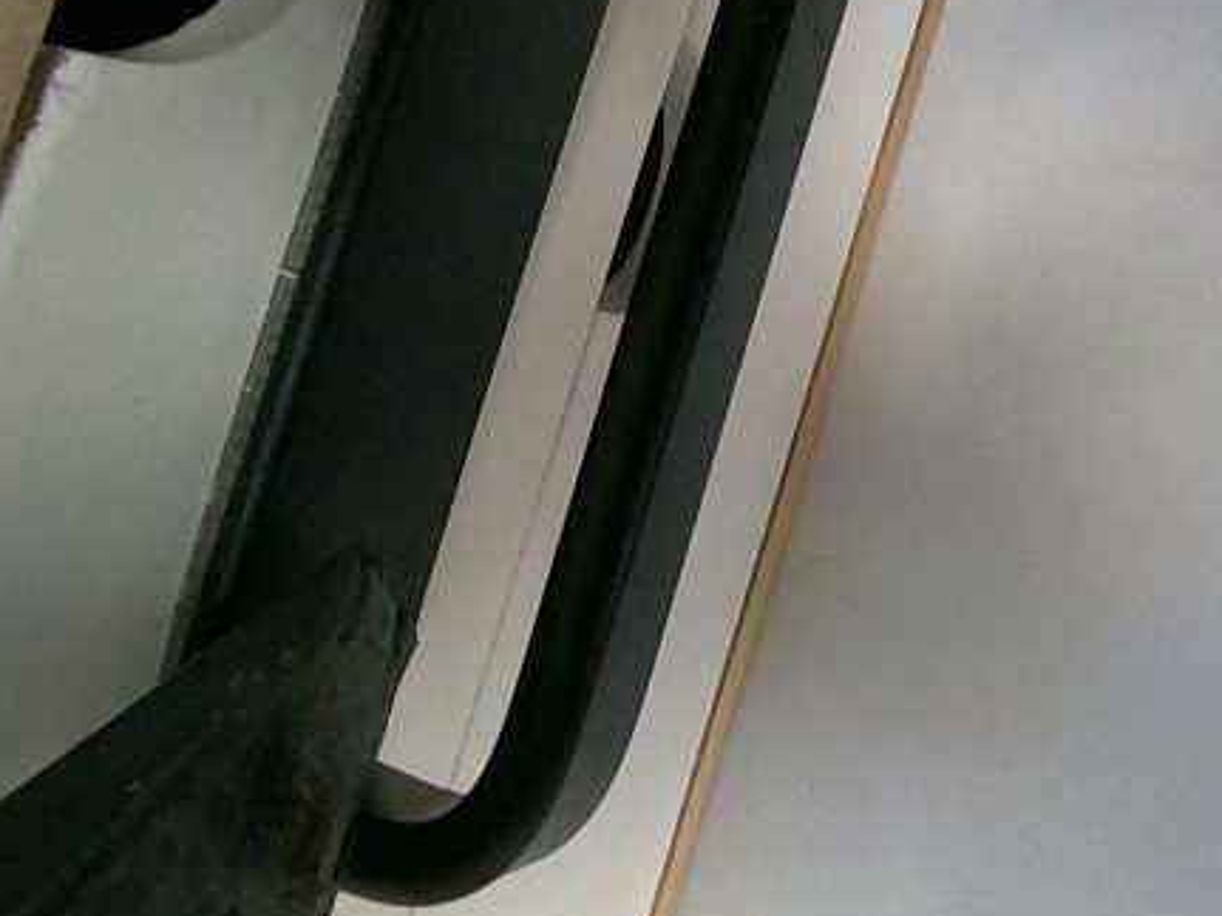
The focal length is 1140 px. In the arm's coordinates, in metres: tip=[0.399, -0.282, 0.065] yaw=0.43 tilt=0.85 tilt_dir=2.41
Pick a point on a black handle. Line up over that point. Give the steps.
Black handle: at (693, 316)
Spot straight below the gripper: (1081, 633)
Offset right in the picture ≈ -0.008 m
Offset up in the picture ≈ 0.021 m
Picture right, in the arm's axes = (cos(yaw), sin(yaw)) = (cos(0.43), sin(0.43)) = (0.909, 0.417)
Picture up, in the arm's axes = (-sin(yaw), cos(yaw)) = (-0.417, 0.909)
Move = offset right · picture right + offset up · picture up = -0.008 · (0.909, 0.417) + 0.021 · (-0.417, 0.909) = (-0.016, 0.016) m
Goal = tip + move = (0.399, -0.282) + (-0.016, 0.016) = (0.383, -0.266) m
Length of the move = √((-0.016)² + 0.016²) = 0.023 m
Already lined up (within 0.02 m)? 0.023 ≥ 0.02, so no
